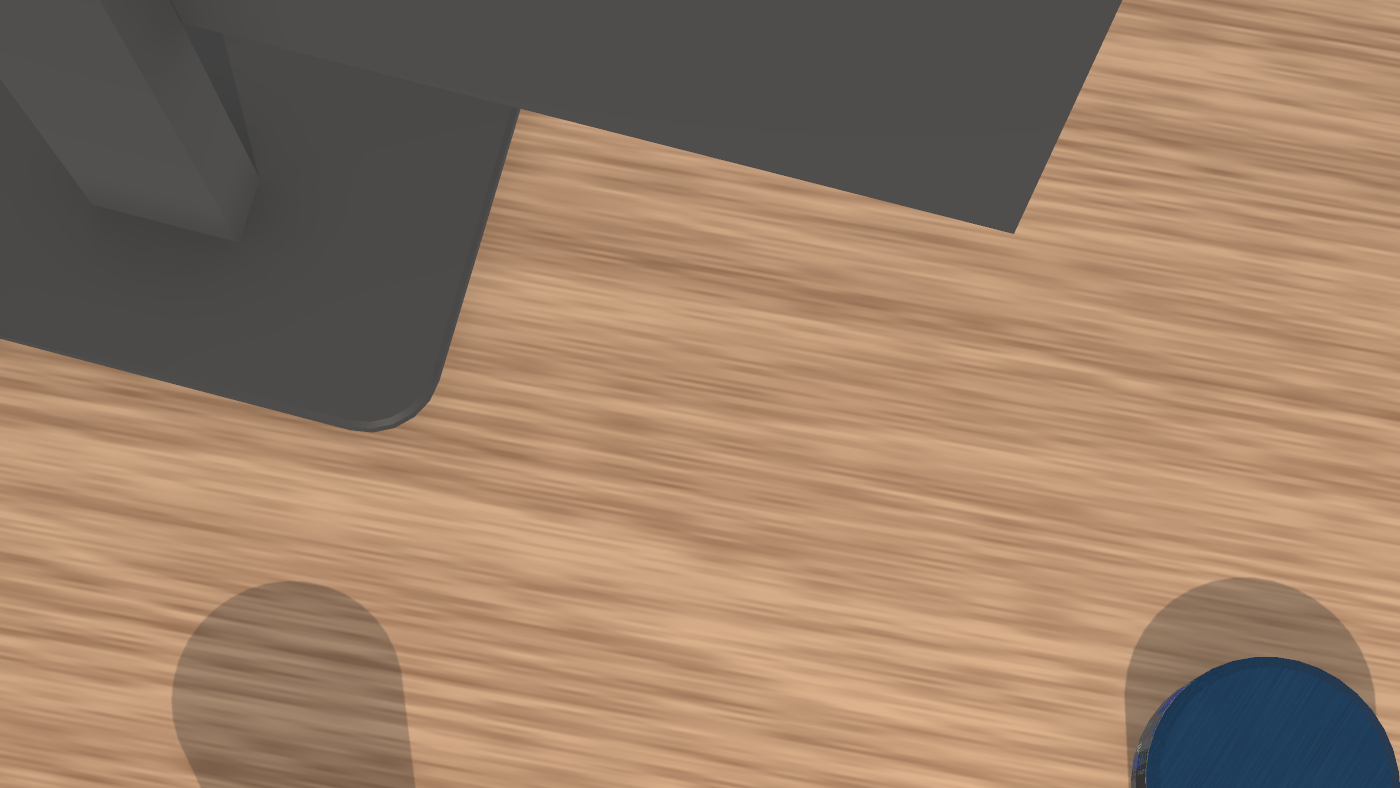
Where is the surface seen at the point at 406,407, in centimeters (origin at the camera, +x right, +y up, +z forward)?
(-10.4, -0.5, 84.8)

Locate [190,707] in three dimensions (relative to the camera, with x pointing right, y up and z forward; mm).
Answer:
(-177, -109, 831)

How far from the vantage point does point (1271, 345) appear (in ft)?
2.85

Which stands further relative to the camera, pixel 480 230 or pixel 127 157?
pixel 480 230

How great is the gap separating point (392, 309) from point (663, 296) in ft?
0.32

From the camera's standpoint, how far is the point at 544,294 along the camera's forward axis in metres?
0.87

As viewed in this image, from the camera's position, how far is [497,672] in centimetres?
83.6

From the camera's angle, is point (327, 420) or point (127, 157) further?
point (327, 420)

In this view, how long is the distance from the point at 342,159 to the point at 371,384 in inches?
3.35

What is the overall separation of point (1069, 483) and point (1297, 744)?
0.400 ft

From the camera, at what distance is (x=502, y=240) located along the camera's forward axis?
0.87m

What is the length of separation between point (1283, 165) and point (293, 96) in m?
0.36

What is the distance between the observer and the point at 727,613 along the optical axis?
0.84 metres

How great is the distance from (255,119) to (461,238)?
8.8cm

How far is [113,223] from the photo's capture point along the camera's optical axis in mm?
863

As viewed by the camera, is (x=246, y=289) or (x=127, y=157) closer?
(x=127, y=157)

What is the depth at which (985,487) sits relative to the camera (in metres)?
0.85

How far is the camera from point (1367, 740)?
0.80 m

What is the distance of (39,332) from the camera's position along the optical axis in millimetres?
852

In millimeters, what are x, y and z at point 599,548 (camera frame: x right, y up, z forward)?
(-35, -55, 847)

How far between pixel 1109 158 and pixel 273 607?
34.4 cm
